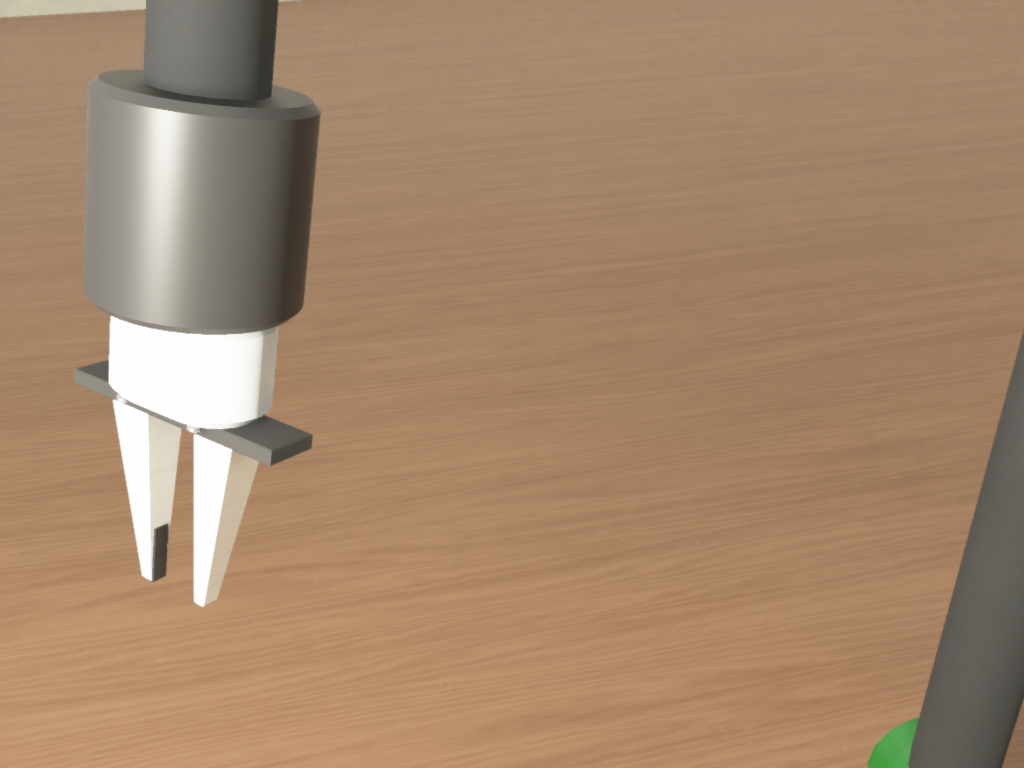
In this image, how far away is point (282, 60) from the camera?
2.577 metres

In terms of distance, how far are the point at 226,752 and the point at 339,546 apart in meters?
0.229

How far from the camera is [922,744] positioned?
22.17 inches

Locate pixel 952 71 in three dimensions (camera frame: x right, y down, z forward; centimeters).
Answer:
(89.5, -63.5, 241.1)

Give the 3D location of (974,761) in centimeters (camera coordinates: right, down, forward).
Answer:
(21.3, 17.4, 54.7)

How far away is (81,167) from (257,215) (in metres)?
1.656

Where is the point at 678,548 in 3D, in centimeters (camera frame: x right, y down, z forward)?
(13.3, 13.1, 94.7)

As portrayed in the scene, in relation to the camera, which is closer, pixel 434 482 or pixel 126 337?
pixel 126 337

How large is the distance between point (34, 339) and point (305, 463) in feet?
1.433

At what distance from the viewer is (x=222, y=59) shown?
14.46 inches

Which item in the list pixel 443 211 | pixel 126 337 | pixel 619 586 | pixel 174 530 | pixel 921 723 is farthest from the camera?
pixel 443 211

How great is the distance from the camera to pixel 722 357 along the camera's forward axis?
1253 mm

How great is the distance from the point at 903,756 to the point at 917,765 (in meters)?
0.015

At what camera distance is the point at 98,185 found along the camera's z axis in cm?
37.4

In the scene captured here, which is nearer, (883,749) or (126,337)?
(126,337)

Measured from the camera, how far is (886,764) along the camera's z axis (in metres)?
0.589

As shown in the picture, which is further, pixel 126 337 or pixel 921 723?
pixel 921 723

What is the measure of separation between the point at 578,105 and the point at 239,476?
1.876 m

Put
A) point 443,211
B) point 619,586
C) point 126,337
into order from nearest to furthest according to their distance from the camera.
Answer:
1. point 126,337
2. point 619,586
3. point 443,211

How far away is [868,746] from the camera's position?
0.753 meters

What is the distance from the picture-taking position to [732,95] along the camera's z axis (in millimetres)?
2255

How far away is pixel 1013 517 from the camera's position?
49.3 centimetres

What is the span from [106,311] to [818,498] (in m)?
0.747
